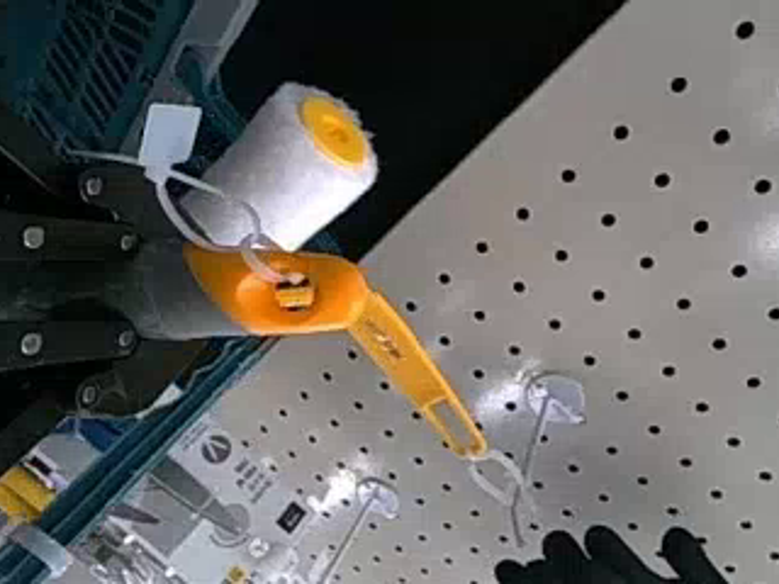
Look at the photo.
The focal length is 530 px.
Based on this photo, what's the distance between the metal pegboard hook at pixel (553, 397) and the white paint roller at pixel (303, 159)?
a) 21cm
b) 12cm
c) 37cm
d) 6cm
a
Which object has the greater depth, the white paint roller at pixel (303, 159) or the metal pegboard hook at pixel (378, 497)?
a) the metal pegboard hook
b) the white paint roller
a
